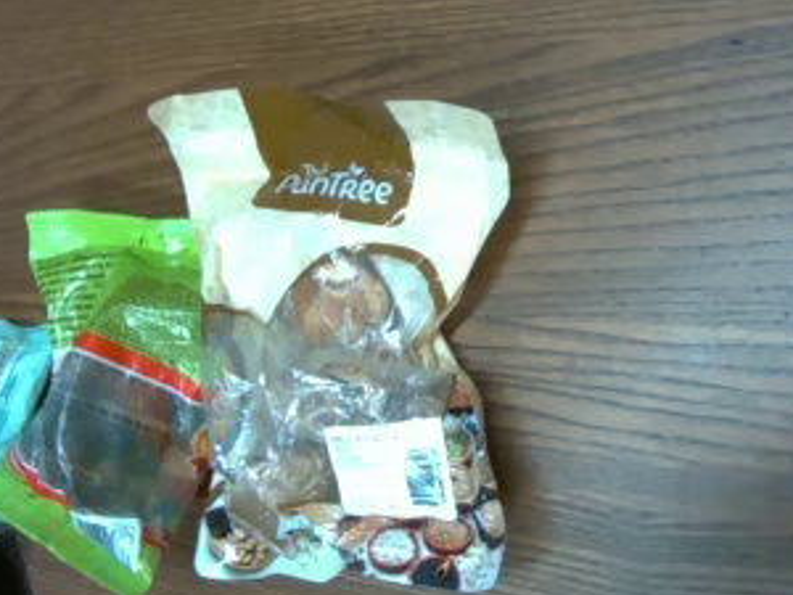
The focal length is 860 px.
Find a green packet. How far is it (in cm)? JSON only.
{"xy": [91, 485], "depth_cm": 36.9}
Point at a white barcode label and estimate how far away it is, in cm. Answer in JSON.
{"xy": [389, 456], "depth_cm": 33.5}
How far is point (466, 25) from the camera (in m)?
0.391
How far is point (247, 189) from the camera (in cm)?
37.1
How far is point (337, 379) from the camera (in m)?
0.336
